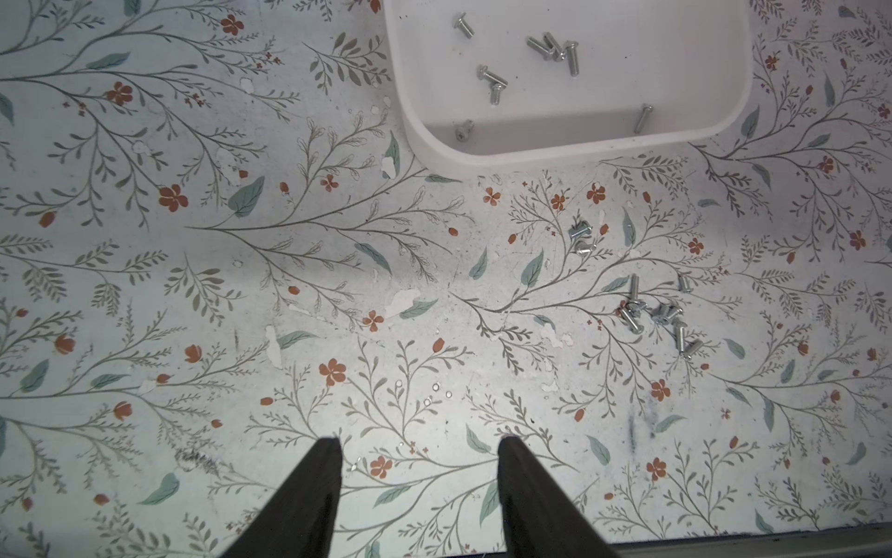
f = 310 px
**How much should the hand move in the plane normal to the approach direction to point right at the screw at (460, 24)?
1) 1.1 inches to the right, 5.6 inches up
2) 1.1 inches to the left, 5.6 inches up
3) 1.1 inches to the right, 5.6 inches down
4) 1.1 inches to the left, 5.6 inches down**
1) 1.1 inches to the right, 5.6 inches up

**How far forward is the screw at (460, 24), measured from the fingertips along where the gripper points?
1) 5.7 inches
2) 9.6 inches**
2) 9.6 inches

